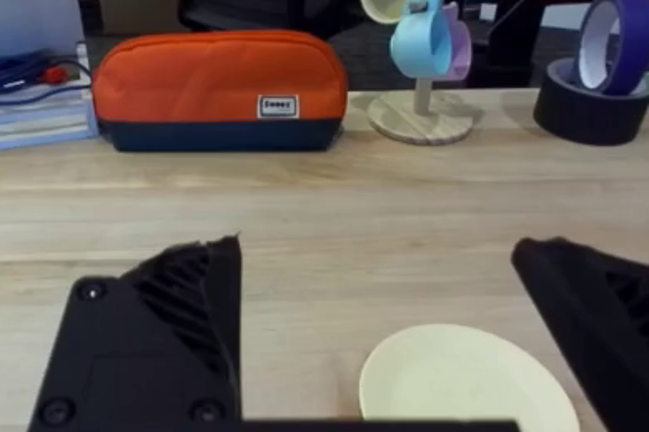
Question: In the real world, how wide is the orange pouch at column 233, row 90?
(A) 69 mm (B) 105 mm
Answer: (B)

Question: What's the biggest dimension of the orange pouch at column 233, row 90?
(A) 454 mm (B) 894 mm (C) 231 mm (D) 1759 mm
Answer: (C)

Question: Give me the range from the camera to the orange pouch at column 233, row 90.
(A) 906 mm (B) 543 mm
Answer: (B)

